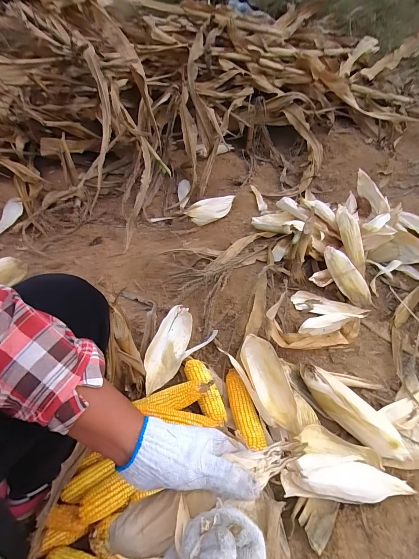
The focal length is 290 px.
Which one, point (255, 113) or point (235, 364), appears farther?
point (255, 113)

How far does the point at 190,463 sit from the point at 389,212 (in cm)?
103.7

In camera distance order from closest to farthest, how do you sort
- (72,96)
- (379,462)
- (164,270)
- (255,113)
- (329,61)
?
(379,462), (164,270), (72,96), (255,113), (329,61)

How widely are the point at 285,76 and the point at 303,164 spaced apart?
383 mm

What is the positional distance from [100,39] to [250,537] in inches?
56.06

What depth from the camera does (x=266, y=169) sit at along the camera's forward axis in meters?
1.360

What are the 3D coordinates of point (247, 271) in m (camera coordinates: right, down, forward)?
(0.113, -0.024, 0.868)

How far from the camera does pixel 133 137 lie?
1.093 m

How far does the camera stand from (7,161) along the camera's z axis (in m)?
1.075

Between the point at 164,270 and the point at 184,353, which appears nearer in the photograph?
the point at 184,353

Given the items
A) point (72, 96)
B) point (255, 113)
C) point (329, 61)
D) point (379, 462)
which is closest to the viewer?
point (379, 462)

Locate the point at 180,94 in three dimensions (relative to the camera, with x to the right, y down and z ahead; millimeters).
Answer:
(-106, -696, 1116)

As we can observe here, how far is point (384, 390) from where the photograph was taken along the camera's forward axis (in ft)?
2.337

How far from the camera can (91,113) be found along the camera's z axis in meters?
1.114

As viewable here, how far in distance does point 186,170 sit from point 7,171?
660 mm

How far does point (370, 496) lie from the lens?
516mm

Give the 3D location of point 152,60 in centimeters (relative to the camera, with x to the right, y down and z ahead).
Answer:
(-23.7, -92.2, 125.5)

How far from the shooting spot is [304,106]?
1.364 metres

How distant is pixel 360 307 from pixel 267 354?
353 mm

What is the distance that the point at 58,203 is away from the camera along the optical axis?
3.500 ft

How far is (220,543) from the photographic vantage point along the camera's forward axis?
22.1 centimetres

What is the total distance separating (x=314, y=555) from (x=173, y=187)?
114.9 cm

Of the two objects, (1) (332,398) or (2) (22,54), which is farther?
(2) (22,54)
